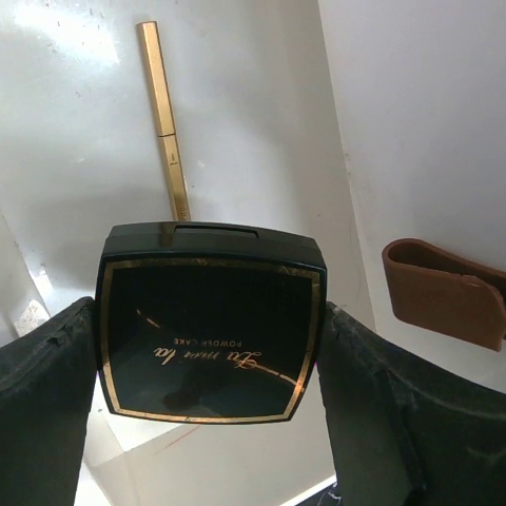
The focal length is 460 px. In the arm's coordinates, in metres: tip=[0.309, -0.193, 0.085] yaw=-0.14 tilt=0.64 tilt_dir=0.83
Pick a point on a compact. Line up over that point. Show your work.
Compact: pixel (212, 287)
Going straight down, the gripper lands at: (208, 311)
Error right in the picture ≈ -0.008 m
Error up in the picture ≈ 0.019 m
Picture right, in the arm's axes = (cos(yaw), sin(yaw)) = (cos(-0.14), sin(-0.14)) = (0.990, -0.140)
Picture up, in the arm's axes = (-sin(yaw), cos(yaw)) = (0.140, 0.990)
Move = error right × picture right + error up × picture up = -0.008 × (0.990, -0.140) + 0.019 × (0.140, 0.990) = (-0.005, 0.020) m
Goal = tip + move = (0.309, -0.193) + (-0.005, 0.020) = (0.304, -0.173) m
Distance to move = √((-0.005)² + 0.020²) = 0.021 m
Already lined up (within 0.02 m)? 0.021 ≥ 0.02, so no
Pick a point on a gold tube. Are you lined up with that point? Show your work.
Gold tube: pixel (150, 42)
Going straight down, the gripper lands at: (208, 311)
Error right in the picture ≈ 0.000 m
Error up in the picture ≈ 0.084 m
Picture right, in the arm's axes = (cos(yaw), sin(yaw)) = (cos(-0.14), sin(-0.14)) = (0.990, -0.140)
Picture up, in the arm's axes = (-sin(yaw), cos(yaw)) = (0.140, 0.990)
Move = error right × picture right + error up × picture up = 0.000 × (0.990, -0.140) + 0.084 × (0.140, 0.990) = (0.012, 0.083) m
Goal = tip + move = (0.309, -0.193) + (0.012, 0.083) = (0.321, -0.110) m
Distance to move = √(0.012² + 0.083²) = 0.084 m
Lined up (within 0.02 m)? 0.084 ≥ 0.02, so no
